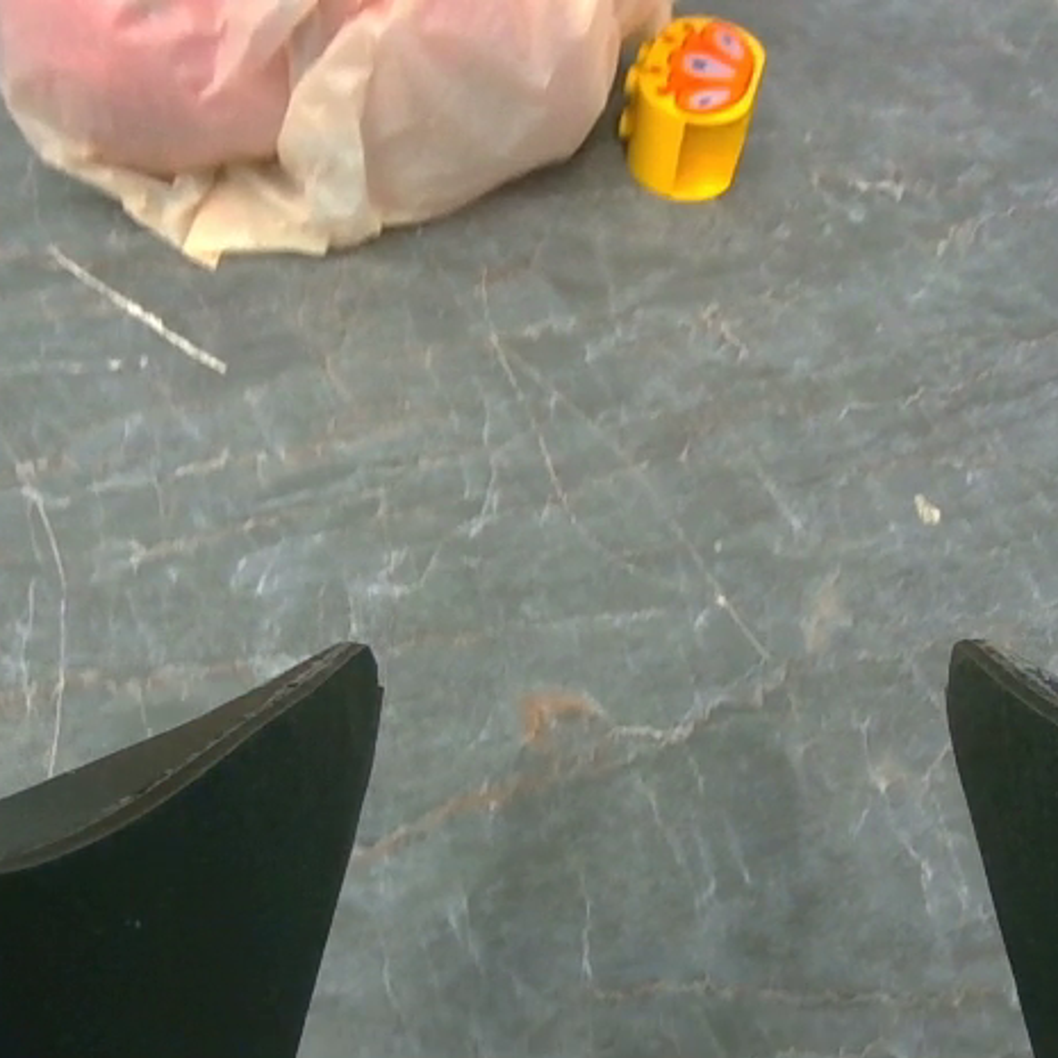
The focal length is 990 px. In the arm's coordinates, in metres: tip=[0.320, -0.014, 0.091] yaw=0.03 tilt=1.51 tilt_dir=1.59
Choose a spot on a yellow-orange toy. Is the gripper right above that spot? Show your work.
Yellow-orange toy: at (692, 78)
Where the gripper would land: (601, 842)
Gap right in the image ~ 0.015 m
Gap up in the image ~ 0.245 m
Image right, in the arm's axes = (cos(yaw), sin(yaw)) = (cos(0.03), sin(0.03)) = (1.000, 0.030)
Image up, in the arm's axes = (-sin(yaw), cos(yaw)) = (-0.030, 1.000)
Move = gap right * image right + gap up * image up = 0.015 * (1.000, 0.030) + 0.245 * (-0.030, 1.000) = (0.008, 0.245) m
Goal = tip + move = (0.320, -0.014) + (0.008, 0.245) = (0.328, 0.231) m
Length of the move = sqrt(0.008**2 + 0.245**2) = 0.245 m
Lined up (within 0.02 m)? 0.245 >= 0.02, so no
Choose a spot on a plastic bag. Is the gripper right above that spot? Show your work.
Plastic bag: at (283, 124)
Where the gripper would land: (601, 842)
Gap right in the image ~ -0.101 m
Gap up in the image ~ 0.179 m
Image right, in the arm's axes = (cos(yaw), sin(yaw)) = (cos(0.03), sin(0.03)) = (1.000, 0.030)
Image up, in the arm's axes = (-sin(yaw), cos(yaw)) = (-0.030, 1.000)
Move = gap right * image right + gap up * image up = -0.101 * (1.000, 0.030) + 0.179 * (-0.030, 1.000) = (-0.106, 0.176) m
Goal = tip + move = (0.320, -0.014) + (-0.106, 0.176) = (0.214, 0.162) m
Length of the move = sqrt((-0.106)**2 + 0.176**2) = 0.205 m
Lined up (within 0.02 m)? 0.205 >= 0.02, so no
